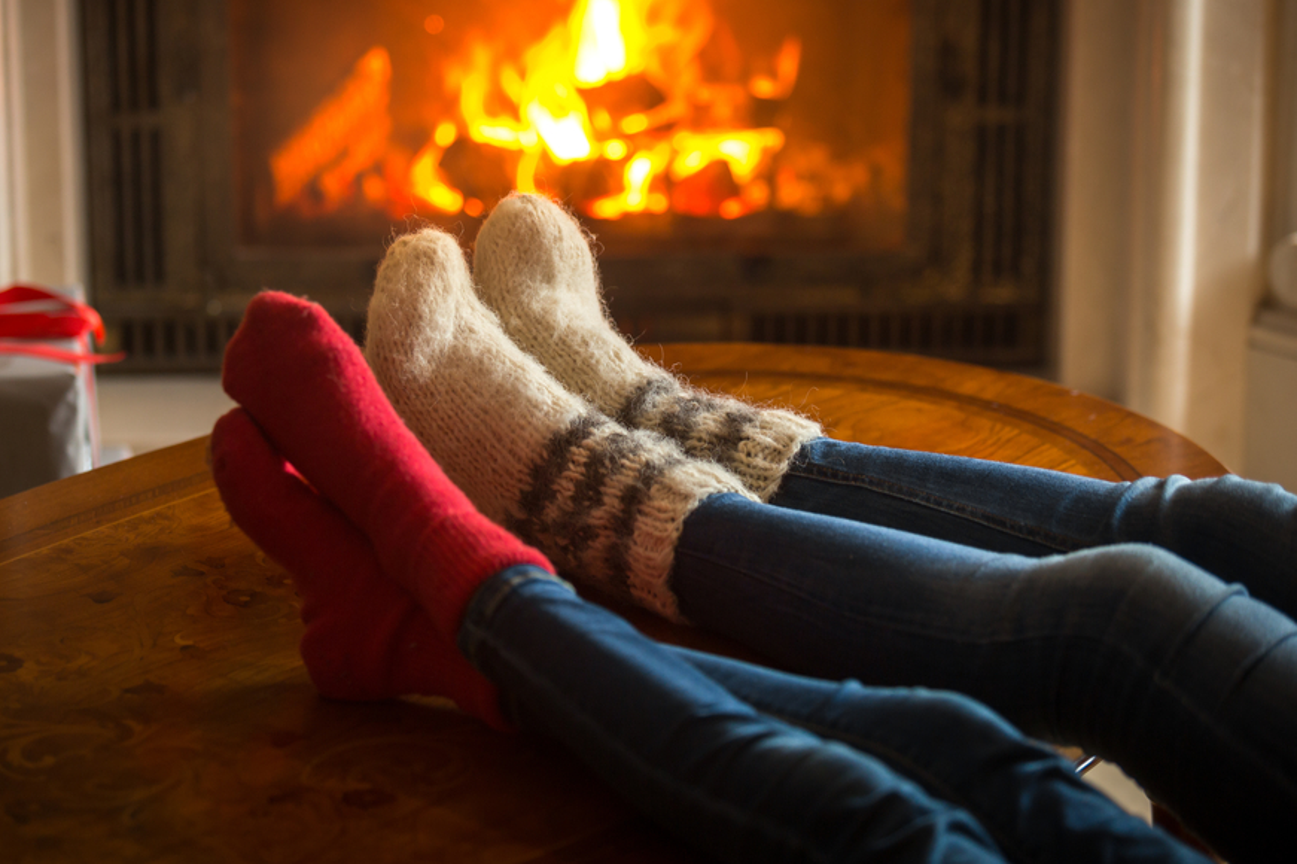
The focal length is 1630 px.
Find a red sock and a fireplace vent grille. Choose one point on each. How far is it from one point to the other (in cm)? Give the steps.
Red sock: at (365, 456), depth ≈ 92.5 cm
Fireplace vent grille: at (913, 329), depth ≈ 185.8 cm
Offset across the image ≈ 52.6 cm
Depth offset = 185.8 - 92.5 = 93.3 cm
Distance = √(offset across the image² + depth offset²) = √(52.6² + 93.3²) = 107.1 cm
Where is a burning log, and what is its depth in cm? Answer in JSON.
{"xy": [337, 139], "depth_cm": 183.8}
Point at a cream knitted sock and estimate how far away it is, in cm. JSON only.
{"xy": [527, 432], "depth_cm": 99.5}
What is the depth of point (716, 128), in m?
1.846
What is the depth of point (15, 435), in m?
1.204
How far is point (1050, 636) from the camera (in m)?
0.858
